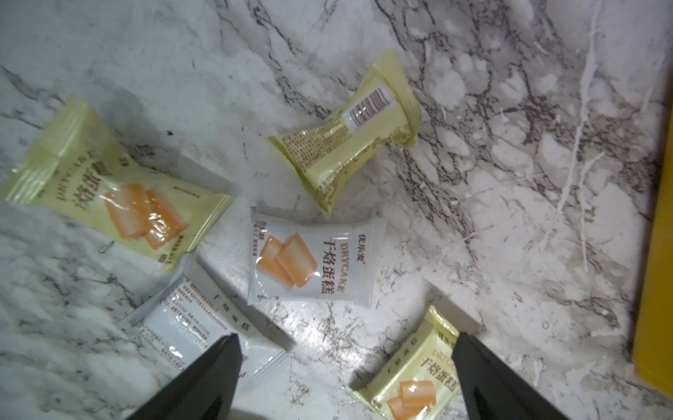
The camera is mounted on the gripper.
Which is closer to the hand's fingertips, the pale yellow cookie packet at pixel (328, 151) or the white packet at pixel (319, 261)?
The white packet.
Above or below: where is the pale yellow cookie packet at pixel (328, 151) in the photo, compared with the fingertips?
Above.
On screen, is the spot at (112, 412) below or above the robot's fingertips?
Below.
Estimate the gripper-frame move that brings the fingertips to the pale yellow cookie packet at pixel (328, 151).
0.8 cm left / 6.1 cm up / 5.9 cm forward.
